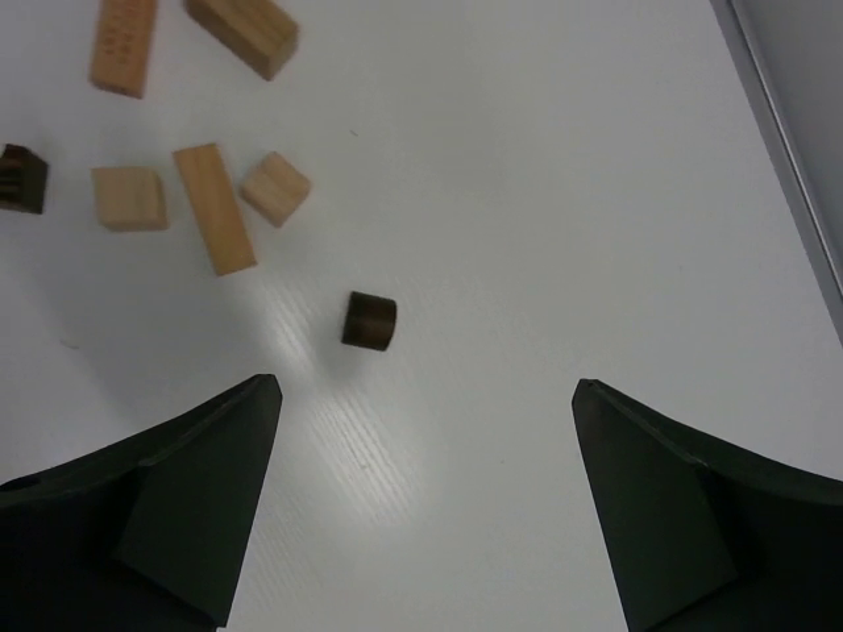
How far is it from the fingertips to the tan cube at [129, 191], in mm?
It's 221mm.
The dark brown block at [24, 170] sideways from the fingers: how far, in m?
Close to 0.202m to the left.
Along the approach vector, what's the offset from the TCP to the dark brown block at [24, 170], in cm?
14.9cm in the pointing direction.
